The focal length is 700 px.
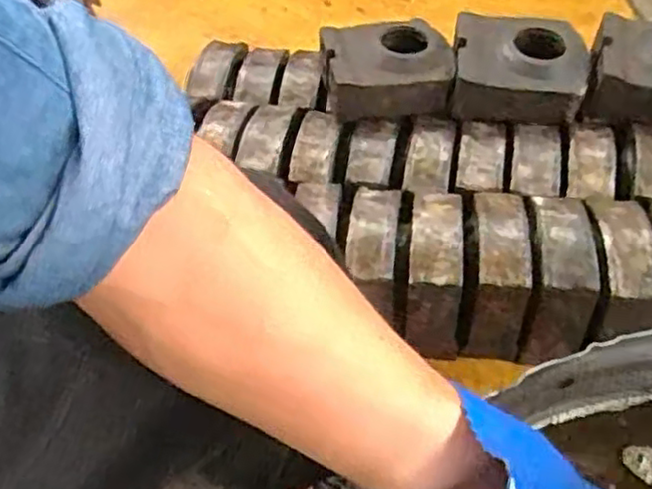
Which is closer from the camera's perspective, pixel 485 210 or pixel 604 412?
pixel 604 412

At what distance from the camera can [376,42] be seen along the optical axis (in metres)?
1.065

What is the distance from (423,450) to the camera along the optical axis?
0.329 m

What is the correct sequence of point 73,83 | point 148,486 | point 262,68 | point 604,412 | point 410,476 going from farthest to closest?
point 262,68, point 604,412, point 148,486, point 410,476, point 73,83

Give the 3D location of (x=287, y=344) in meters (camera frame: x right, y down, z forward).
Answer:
(-0.017, 0.044, 0.309)

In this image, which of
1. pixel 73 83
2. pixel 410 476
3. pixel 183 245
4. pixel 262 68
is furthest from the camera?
pixel 262 68

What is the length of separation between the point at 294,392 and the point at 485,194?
67.7 centimetres

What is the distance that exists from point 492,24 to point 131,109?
87.7 cm

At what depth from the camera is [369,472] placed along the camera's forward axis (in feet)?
1.108

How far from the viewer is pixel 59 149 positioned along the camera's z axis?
0.258 metres

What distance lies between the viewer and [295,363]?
1.024 feet

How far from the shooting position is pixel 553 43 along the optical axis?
1.006m

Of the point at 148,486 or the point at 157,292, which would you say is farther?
the point at 148,486

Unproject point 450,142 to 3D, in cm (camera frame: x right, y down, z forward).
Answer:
(17.8, -14.8, 100.1)

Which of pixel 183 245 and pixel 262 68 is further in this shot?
pixel 262 68

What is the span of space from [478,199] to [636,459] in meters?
0.467

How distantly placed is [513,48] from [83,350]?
2.756 ft

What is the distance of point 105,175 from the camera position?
0.263 meters

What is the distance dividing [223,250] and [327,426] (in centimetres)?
9.7

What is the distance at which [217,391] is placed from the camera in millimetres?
327

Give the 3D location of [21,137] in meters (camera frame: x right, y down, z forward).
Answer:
(-0.109, -0.039, 0.247)

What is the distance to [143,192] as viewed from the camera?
10.84 inches

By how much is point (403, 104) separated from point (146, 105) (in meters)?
0.813
